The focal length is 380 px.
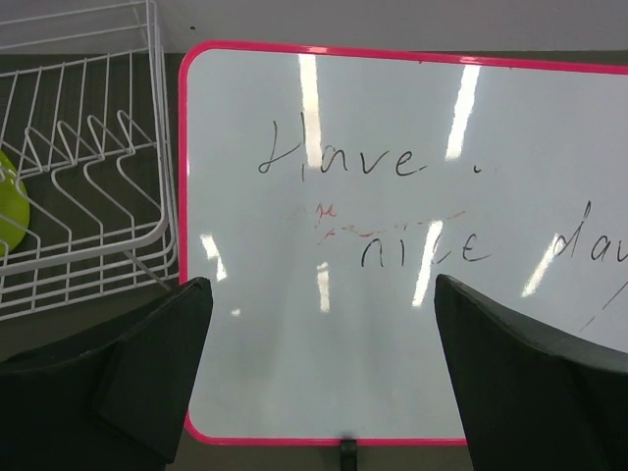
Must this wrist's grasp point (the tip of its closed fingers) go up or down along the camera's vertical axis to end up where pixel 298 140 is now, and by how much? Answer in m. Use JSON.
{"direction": "up", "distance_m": 0.085}

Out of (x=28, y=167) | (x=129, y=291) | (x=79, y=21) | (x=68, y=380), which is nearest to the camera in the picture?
(x=68, y=380)

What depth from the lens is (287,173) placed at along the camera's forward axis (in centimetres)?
26.9

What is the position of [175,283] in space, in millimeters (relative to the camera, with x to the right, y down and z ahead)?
(-142, 46, 376)

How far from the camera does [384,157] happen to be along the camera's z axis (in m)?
0.27

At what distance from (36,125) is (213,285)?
1.235ft

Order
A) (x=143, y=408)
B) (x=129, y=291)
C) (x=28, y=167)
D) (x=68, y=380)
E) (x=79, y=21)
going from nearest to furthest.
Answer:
(x=68, y=380)
(x=143, y=408)
(x=129, y=291)
(x=28, y=167)
(x=79, y=21)

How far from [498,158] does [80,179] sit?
0.43 m

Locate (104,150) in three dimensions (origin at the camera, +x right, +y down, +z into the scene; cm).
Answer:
(-25.7, -10.2, 45.5)

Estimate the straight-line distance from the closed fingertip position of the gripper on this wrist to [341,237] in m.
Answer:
0.13

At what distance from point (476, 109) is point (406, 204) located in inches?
3.29

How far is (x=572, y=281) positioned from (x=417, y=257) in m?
0.12

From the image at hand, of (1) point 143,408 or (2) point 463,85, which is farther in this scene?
(2) point 463,85

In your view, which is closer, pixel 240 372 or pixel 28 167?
pixel 240 372

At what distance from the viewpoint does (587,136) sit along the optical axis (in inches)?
10.94

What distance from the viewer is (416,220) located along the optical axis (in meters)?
0.28

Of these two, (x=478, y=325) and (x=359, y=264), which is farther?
(x=359, y=264)

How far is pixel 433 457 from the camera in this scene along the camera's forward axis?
32.3 centimetres

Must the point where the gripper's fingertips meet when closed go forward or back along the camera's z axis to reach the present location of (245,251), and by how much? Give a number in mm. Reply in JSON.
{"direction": "forward", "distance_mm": 125}

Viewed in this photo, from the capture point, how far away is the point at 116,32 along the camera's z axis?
1.708ft

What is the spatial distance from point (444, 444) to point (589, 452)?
0.28 m

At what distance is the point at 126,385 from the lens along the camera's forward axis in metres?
0.09

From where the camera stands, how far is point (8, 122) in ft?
1.54

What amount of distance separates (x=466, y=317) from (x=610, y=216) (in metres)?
0.25

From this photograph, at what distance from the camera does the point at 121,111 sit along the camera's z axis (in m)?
0.46

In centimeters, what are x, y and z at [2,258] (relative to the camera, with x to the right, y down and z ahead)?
(-31.4, 2.2, 37.6)

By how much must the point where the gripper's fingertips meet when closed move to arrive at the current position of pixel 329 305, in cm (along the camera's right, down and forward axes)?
(0.7, 3.2, 13.4)
